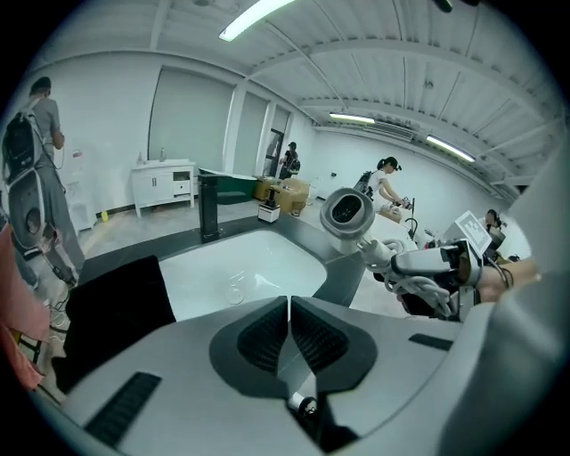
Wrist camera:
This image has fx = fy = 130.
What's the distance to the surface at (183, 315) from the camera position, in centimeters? 19.3 centimeters
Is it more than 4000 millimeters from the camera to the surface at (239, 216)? No
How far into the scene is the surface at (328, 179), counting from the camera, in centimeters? 451.1 centimeters
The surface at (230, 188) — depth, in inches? 95.5 inches
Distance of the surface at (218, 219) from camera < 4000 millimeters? Yes
